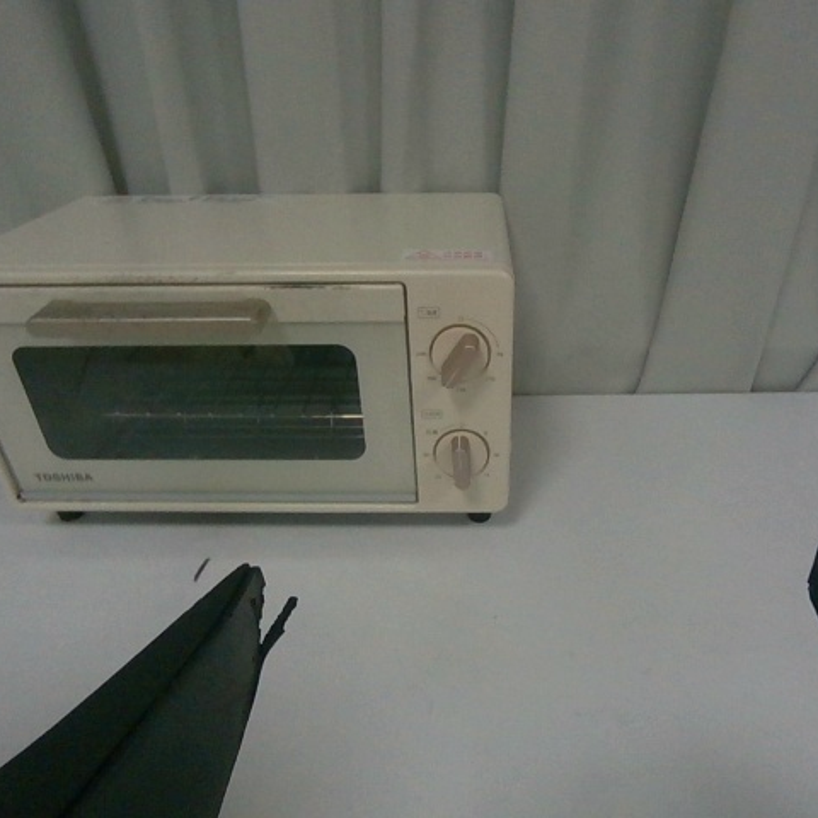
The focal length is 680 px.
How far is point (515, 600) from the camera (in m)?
0.444
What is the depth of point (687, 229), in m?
0.525
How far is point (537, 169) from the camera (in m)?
0.494
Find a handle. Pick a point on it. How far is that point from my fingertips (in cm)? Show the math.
Where the fingertips would meet: pixel (509, 569), depth ≈ 10.0 cm
Handle: pixel (63, 319), depth ≈ 36.1 cm
Forward = object depth − fingertip depth = 36.1 − 10.0 = 26.1 cm
Right of the fingertips ≈ -21.8 cm
Down from the fingertips ≈ -7.5 cm
Total distance = √(forward² + right² + down²) = √(26.1² + (-21.8)² + (-7.5)²) = 34.8 cm
